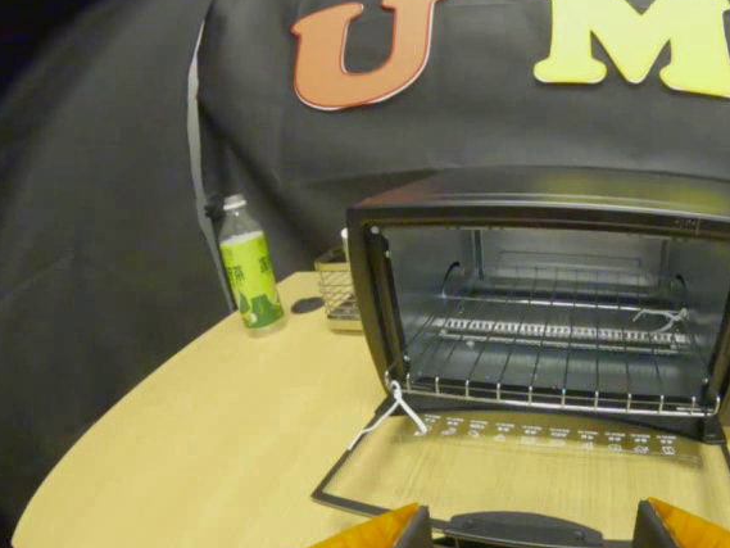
Where in the image do you see the door handle, and how far from the camera (in centimeters)? Write not visible for anything that's not in the picture. Answer: (x=526, y=535), 15 centimetres
Point to the wooden table. Write not visible for anything that's not in the picture. Answer: (x=217, y=458)
From the camera's point of view, is the point at (x=225, y=306) or the point at (x=506, y=520) farther away? Answer: the point at (x=225, y=306)
Not the pixel distance, the real one: how far is the black toaster oven at (x=590, y=298) from the point at (x=402, y=256)? Round it. Write not visible for anything that's not in the picture. Answer: approximately 24 centimetres
